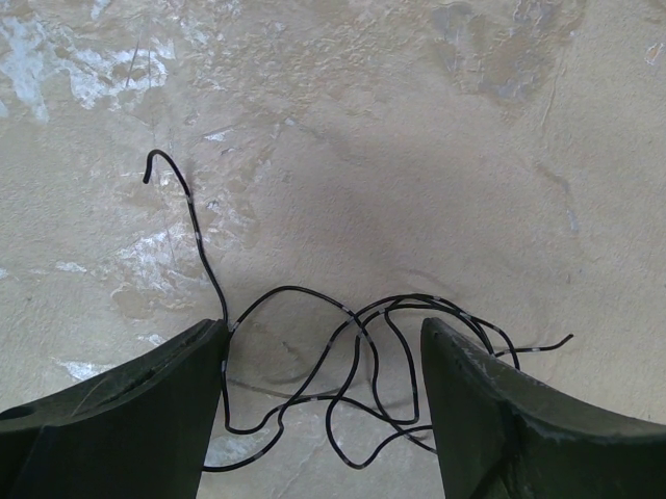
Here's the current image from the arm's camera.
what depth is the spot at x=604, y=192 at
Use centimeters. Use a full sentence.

The camera sees the spot at x=604, y=192 at a depth of 17.3 centimeters.

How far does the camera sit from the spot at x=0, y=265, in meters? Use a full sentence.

The camera is separated from the spot at x=0, y=265 by 0.148 meters.

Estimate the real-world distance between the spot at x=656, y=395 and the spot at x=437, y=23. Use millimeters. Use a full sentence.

The segment joining the spot at x=656, y=395 and the spot at x=437, y=23 has a length of 178 millimeters.

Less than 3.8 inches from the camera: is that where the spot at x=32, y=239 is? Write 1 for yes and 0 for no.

0

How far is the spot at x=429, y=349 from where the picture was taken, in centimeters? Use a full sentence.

The distance from the camera to the spot at x=429, y=349 is 13.5 centimeters.

